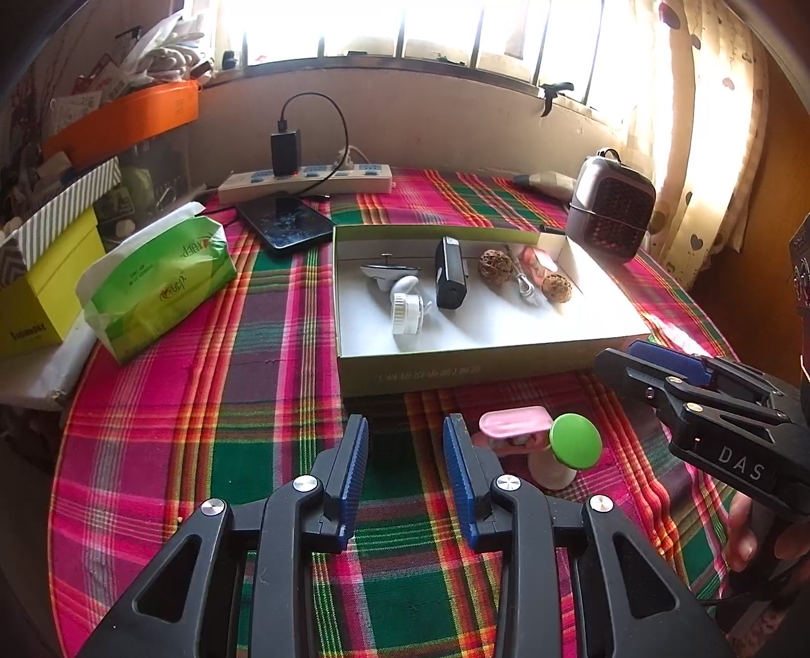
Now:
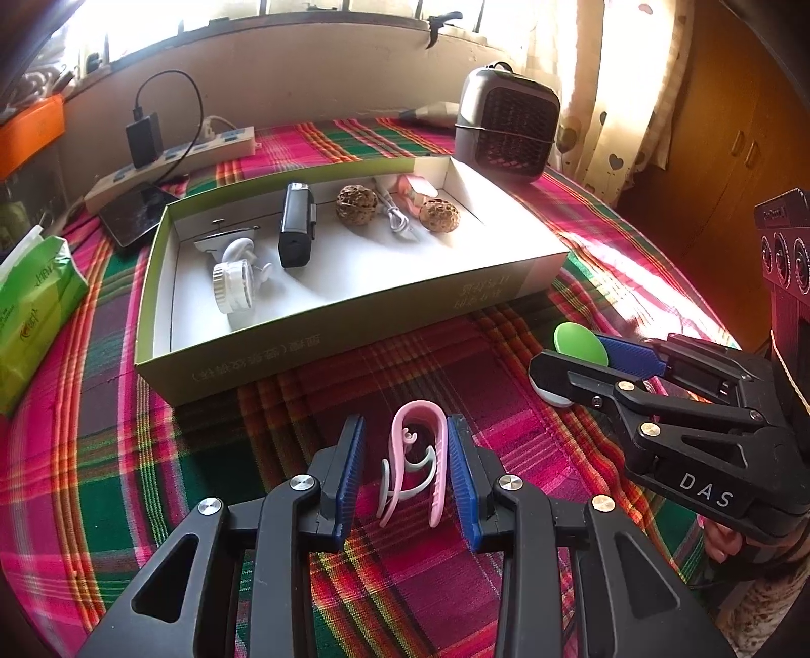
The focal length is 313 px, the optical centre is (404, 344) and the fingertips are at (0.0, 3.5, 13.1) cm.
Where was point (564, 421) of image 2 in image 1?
[629, 461]
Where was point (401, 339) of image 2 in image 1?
[527, 382]
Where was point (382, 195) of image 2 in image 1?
[514, 262]
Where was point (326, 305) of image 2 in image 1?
[487, 347]
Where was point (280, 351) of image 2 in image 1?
[451, 372]
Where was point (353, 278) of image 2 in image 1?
[494, 327]
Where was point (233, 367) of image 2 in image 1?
[413, 376]
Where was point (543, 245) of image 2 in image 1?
[633, 326]
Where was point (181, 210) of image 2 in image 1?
[345, 234]
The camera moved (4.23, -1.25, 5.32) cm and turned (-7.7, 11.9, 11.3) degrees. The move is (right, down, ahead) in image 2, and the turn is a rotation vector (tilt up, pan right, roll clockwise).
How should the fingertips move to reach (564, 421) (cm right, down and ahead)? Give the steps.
Same point in image 1: (629, 461)
Lens distortion: too large to triangulate
Depth ~ 14.3 cm
Right of the camera ~ 8.3 cm
Down from the camera ~ 4.0 cm
From the fingertips = (right, down, depth) - fingertips = (8.3, 4.0, 14.3) - (0.0, 3.5, 13.1) = (8.3, 0.5, 1.2) cm
Between the fingers? no
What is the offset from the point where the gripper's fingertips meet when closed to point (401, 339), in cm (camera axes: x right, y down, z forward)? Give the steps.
Same point in image 1: (527, 382)
Lens distortion: too large to triangulate
Depth ~ 15.9 cm
Right of the camera = (x - centre x) * depth / focal length = (401 - 404) * 15.9 / 313 = -0.2 cm
Down from the camera = (y - centre y) * depth / focal length = (339 - 344) * 15.9 / 313 = -0.3 cm
From the fingertips = (right, down, depth) - fingertips = (-0.2, -0.3, 15.9) - (0.0, 3.5, 13.1) = (-0.2, -3.8, 2.8) cm
Between the fingers? no
